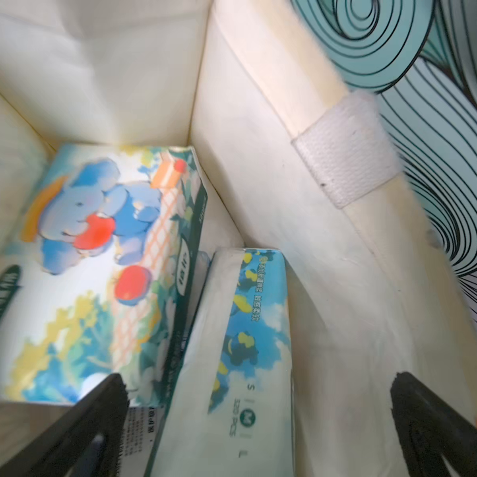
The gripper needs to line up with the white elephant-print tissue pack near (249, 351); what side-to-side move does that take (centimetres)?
Left 0.3cm
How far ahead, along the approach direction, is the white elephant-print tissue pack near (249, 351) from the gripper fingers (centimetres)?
3.1cm
